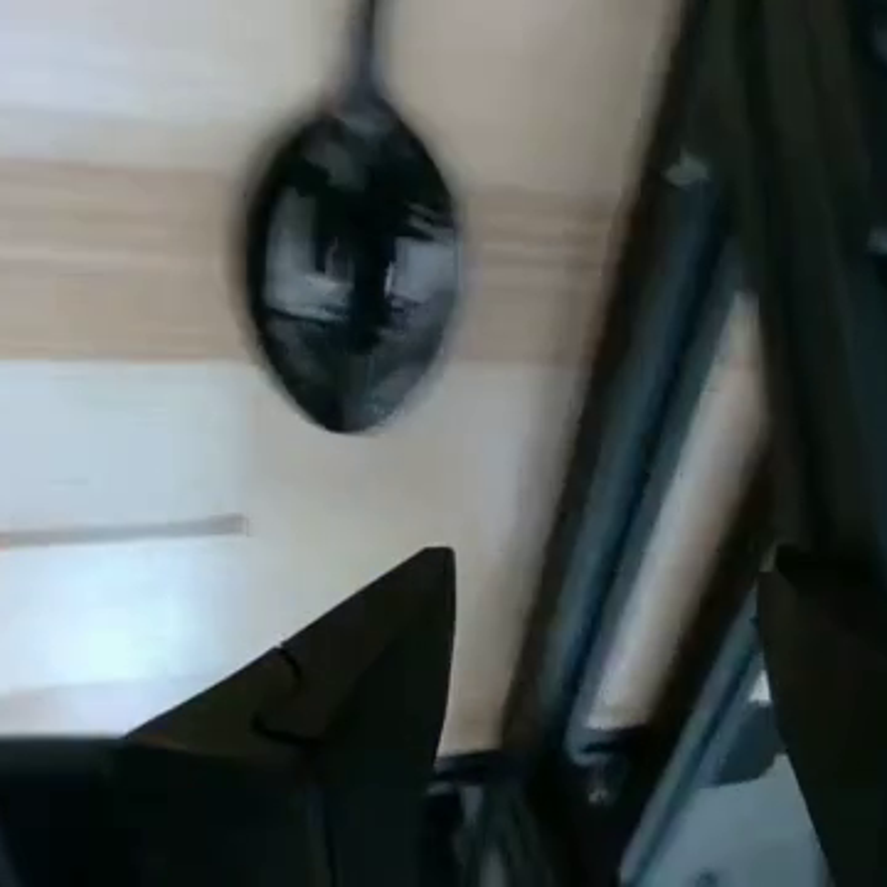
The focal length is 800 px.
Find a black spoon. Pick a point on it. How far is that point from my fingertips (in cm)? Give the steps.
Where the fingertips would meet: at (605, 584), depth: about 10.9 cm
Black spoon: at (351, 235), depth: about 13.6 cm
Forward = object depth - fingertip depth = 13.6 - 10.9 = 2.7 cm
Right of the fingertips: about -4.1 cm
Down from the fingertips: about -5.5 cm
Distance = sqrt(forward^2 + right^2 + down^2) = sqrt(2.7^2 + (-4.1)^2 + (-5.5)^2) = 7.4 cm
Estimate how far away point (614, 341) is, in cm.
16.9
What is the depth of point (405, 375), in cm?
14.9
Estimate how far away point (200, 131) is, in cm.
13.0
